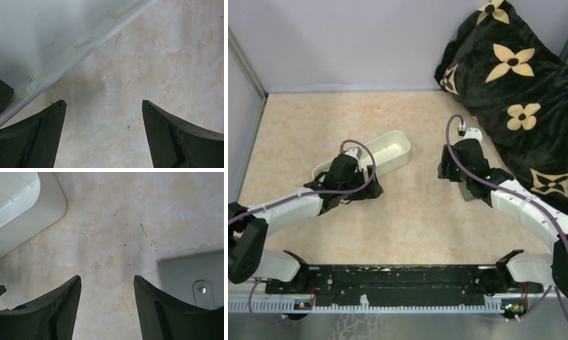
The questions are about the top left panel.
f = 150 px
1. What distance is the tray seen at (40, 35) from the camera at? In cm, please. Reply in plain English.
Looking through the camera, the tray seen at (40, 35) is about 14.6 cm away.
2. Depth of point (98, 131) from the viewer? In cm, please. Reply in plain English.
From the lens, point (98, 131) is about 19.4 cm away.
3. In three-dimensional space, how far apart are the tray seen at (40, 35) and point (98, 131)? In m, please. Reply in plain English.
Straight-line distance, the tray seen at (40, 35) to point (98, 131): 0.131 m.
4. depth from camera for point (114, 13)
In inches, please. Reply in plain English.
Point (114, 13) is at a depth of 6.9 in.
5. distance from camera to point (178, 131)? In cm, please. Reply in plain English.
Point (178, 131) has a depth from the camera of 7.9 cm.
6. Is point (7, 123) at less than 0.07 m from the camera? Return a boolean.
False
